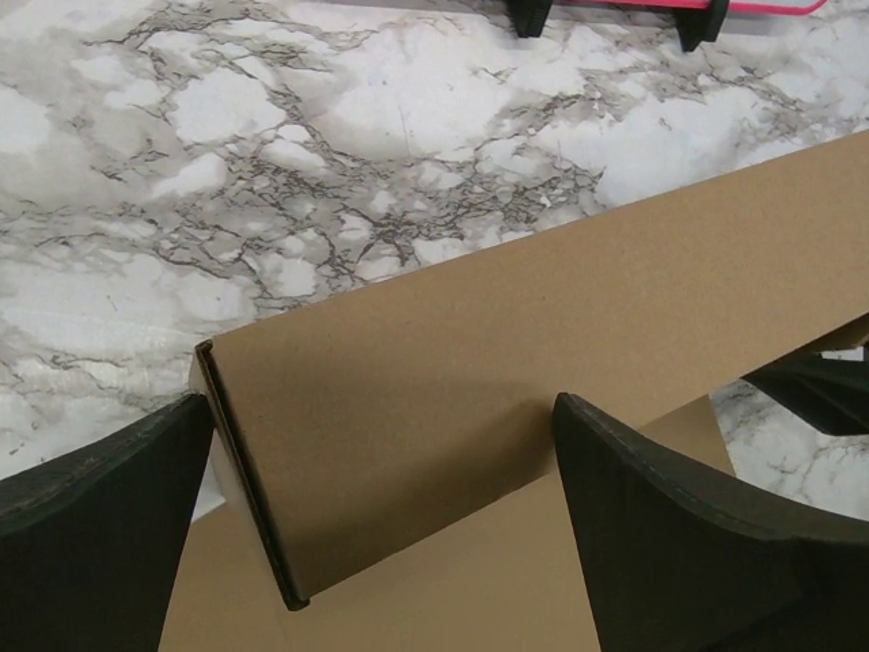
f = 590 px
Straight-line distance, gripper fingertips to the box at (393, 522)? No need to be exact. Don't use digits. three centimetres
